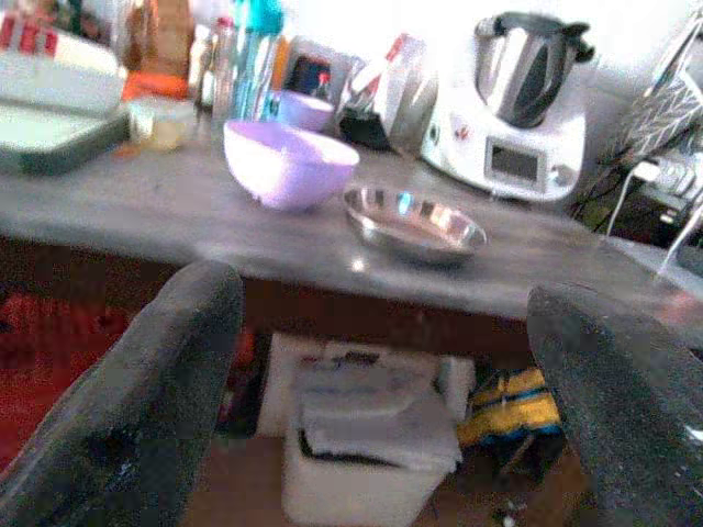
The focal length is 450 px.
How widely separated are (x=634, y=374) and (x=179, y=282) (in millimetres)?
80

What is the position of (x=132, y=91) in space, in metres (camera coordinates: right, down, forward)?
(-0.325, -0.249, 0.645)

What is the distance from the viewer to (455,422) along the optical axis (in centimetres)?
100.3

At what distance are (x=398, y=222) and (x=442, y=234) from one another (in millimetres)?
51

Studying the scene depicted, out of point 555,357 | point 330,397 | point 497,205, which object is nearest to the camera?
point 555,357

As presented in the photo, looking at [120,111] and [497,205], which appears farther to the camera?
[497,205]

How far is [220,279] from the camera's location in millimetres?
91

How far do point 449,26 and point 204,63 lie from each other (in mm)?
512

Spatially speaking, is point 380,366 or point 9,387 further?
point 380,366

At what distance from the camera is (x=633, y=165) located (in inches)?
36.68

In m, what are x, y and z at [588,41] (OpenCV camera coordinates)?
(0.511, -0.489, 0.981)

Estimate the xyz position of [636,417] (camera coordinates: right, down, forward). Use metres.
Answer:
(0.043, 0.024, 0.068)

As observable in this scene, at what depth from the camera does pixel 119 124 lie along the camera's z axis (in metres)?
0.50

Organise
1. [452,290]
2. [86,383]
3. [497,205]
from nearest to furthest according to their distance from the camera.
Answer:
1. [86,383]
2. [452,290]
3. [497,205]

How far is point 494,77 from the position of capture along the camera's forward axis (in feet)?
2.65

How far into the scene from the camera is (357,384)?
93.0 centimetres

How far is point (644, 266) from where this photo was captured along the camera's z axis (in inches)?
25.87

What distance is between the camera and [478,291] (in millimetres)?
410

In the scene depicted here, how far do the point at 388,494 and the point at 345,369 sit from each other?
26.3cm

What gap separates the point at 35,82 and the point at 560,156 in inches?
30.99

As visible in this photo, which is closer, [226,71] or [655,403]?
[655,403]

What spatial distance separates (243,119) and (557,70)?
1.712 ft

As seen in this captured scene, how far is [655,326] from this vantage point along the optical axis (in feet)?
0.25
